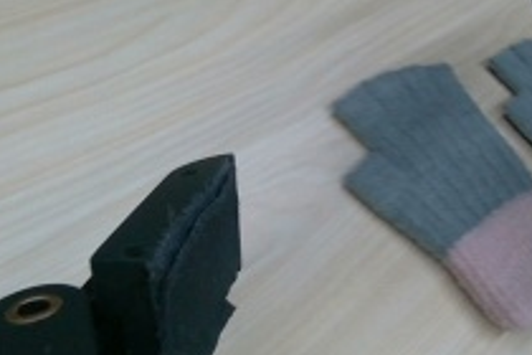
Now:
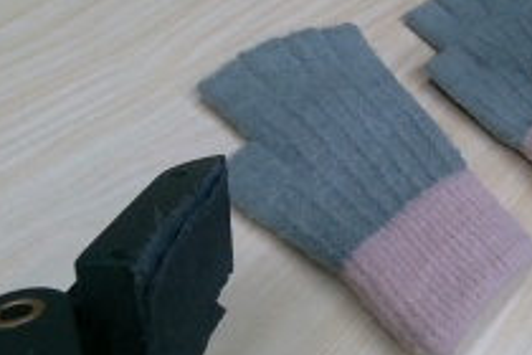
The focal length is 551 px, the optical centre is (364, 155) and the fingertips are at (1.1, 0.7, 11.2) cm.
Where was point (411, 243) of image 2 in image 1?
[498, 241]
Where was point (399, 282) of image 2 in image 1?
[490, 269]
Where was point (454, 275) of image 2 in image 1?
out of view
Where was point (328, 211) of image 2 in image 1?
[434, 211]
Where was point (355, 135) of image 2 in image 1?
[453, 154]
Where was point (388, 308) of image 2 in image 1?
[483, 288]
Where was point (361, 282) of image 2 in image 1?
[461, 267]
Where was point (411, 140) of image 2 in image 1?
[495, 161]
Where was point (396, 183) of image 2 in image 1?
[485, 194]
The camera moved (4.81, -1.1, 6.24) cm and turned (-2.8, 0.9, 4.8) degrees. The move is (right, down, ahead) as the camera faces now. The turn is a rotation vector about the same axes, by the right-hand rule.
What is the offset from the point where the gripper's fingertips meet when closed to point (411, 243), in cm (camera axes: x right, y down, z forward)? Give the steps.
Same point in image 1: (498, 241)
Lens distortion: small
Without the rotation = (498, 241) rotated by (2.8, -0.9, -4.8) degrees = (494, 202)
Parallax in x = 494 - 411 = 83 px
Pixels from centre = 494 - 364 = 130 px
Depth = (focal length * move right - pixels from centre * move ahead) / parallax = (551 * 4.81 - 130 * 6.24) / 83 = (2650.31 - 811.2) / 83 = 1839.11 / 83 = 22.2 cm
Right of the camera = (x - centre x) * depth / focal length = (411 - 364) * 22.2 / 551 = 1.9 cm
Down from the camera = (y - centre y) * depth / focal length = (243 - 155) * 22.2 / 551 = 3.5 cm
Offset = (right, down, depth) - fingertips = (1.9, 3.5, 22.2) - (1.1, 0.7, 11.2) = (0.8, 2.8, 11.0) cm
If I closed now, would that point be between the fingertips? no
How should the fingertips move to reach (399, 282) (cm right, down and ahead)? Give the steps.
Same point in image 1: (490, 269)
Lens distortion: small
Without the rotation = (490, 269) rotated by (2.8, -0.9, -4.8) degrees = (488, 230)
Parallax in x = 488 - 399 = 89 px
Pixels from centre = 488 - 364 = 124 px
Depth = (focal length * move right - pixels from centre * move ahead) / parallax = (551 * 4.81 - 124 * 6.24) / 89 = (2650.31 - 773.76) / 89 = 1876.55 / 89 = 21.1 cm
Right of the camera = (x - centre x) * depth / focal length = (399 - 364) * 21.1 / 551 = 1.3 cm
Down from the camera = (y - centre y) * depth / focal length = (282 - 155) * 21.1 / 551 = 4.9 cm
Offset = (right, down, depth) - fingertips = (1.3, 4.9, 21.1) - (1.1, 0.7, 11.2) = (0.2, 4.2, 9.9) cm
If I closed now, would that point be between the fingertips? no
